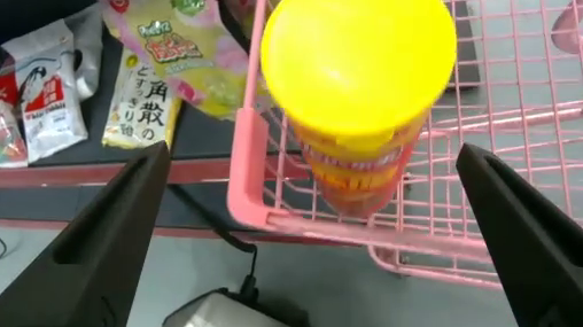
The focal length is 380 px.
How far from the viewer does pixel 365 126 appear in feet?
0.42

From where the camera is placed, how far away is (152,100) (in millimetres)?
560

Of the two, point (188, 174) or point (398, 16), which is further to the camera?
point (188, 174)

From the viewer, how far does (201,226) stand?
97.3 centimetres

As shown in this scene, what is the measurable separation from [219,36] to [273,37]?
256mm

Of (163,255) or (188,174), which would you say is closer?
(188,174)

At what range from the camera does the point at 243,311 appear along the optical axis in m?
0.81

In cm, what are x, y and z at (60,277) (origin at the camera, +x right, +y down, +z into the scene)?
(-4.5, 2.2, 7.3)

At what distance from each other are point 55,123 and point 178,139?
0.774 ft

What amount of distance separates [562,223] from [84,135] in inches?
26.18

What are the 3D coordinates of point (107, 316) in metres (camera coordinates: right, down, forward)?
(-0.040, 0.033, 0.081)

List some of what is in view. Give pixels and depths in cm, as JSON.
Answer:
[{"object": "yellow-lidded can", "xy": [359, 64], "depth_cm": 13.3}]

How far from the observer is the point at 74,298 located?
0.07m

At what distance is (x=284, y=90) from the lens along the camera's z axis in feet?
0.45

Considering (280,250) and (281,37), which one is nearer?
(281,37)

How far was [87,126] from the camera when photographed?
0.63m

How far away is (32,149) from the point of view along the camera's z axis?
64.6 centimetres

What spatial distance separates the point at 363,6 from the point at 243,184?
0.14 m
